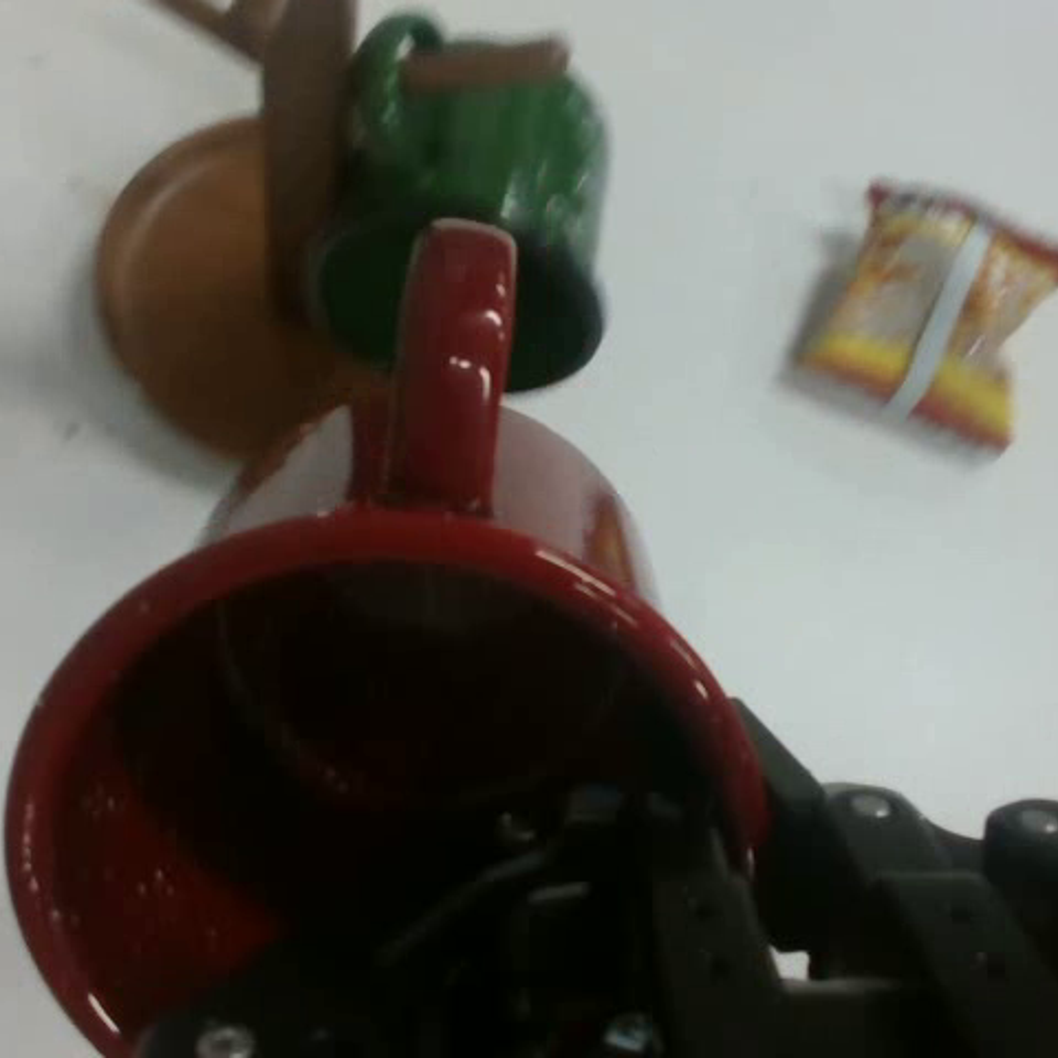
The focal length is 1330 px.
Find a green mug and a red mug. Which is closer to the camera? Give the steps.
Green mug: pixel (512, 155), depth ≈ 36.9 cm
Red mug: pixel (159, 805), depth ≈ 18.1 cm
Depths: 18.1 < 36.9
Closer: red mug
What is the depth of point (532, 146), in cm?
37.1
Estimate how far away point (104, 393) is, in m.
0.476
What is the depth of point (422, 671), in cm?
20.8
